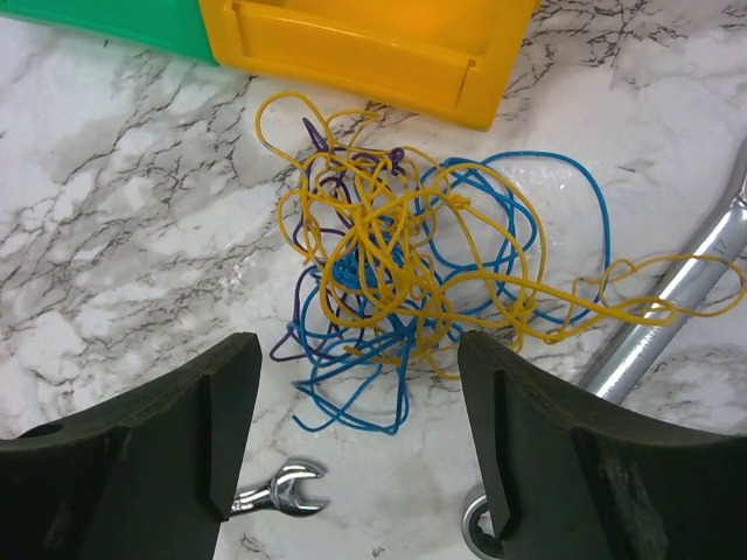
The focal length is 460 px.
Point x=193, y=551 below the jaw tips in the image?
Yes.
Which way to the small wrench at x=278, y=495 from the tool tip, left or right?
left
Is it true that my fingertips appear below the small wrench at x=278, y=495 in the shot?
No.
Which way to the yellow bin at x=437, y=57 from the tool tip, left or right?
right
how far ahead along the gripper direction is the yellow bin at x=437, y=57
Close to 8.7 centimeters.
